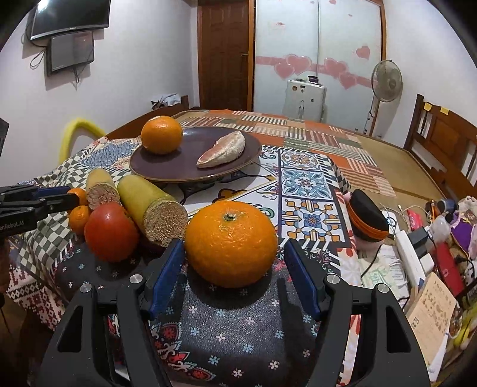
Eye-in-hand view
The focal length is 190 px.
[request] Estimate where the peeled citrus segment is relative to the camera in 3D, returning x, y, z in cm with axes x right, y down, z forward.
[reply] (-1.4, -6.1, 23.4)
